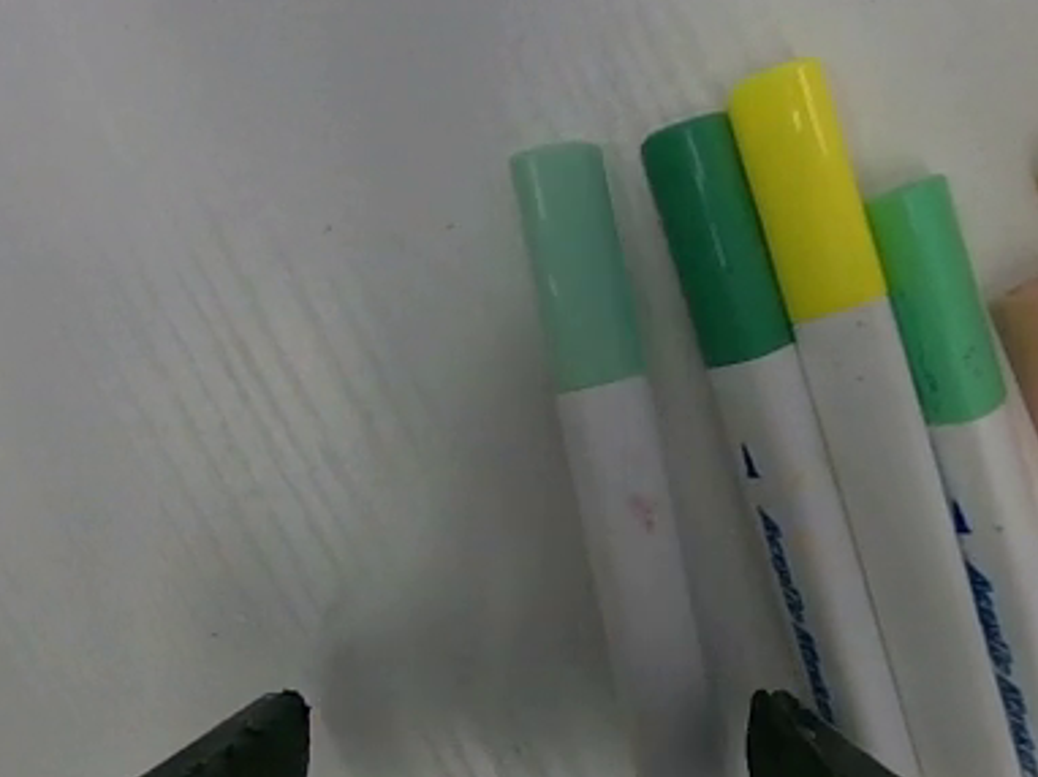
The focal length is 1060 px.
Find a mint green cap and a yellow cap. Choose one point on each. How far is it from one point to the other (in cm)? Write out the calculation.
Mint green cap: pixel (566, 221), depth: about 14.0 cm
Yellow cap: pixel (783, 112), depth: about 12.8 cm
Offset across the image: about 2.9 cm
Depth offset = 14.0 - 12.8 = 1.2 cm
Distance = sqrt(offset across the image^2 + depth offset^2) = sqrt(2.9^2 + 1.2^2) = 3.1 cm
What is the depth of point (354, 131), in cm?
14.2
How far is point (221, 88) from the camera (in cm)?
14.2
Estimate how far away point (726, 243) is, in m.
0.134
